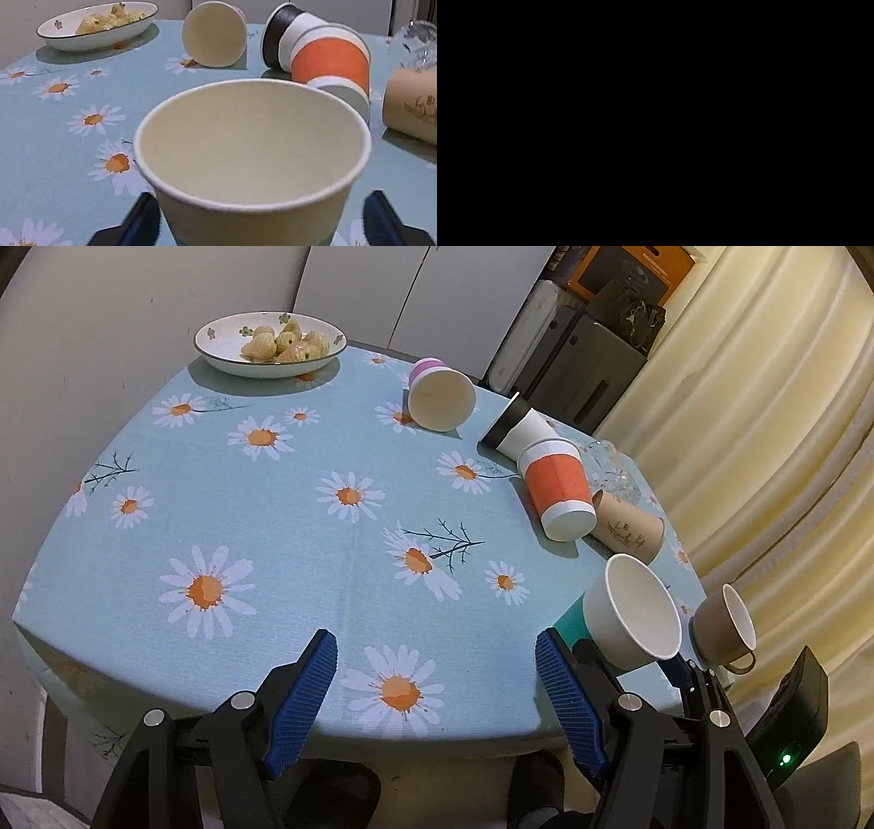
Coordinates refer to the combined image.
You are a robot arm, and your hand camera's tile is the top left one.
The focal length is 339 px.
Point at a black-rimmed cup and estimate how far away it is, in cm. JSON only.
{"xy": [282, 41], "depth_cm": 33.6}
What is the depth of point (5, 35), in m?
0.622
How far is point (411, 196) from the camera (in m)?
0.204
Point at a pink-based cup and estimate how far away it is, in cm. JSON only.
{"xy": [214, 33], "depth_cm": 37.4}
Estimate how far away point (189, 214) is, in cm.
8.4
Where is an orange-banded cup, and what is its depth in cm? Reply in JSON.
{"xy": [332, 66], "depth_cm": 24.7}
